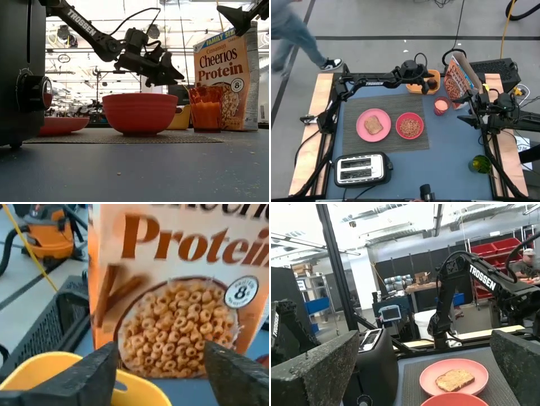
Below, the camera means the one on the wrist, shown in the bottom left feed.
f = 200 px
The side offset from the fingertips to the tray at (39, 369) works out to 11.0 centimeters to the left.
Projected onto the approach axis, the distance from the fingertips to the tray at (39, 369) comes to 6.5 centimeters.
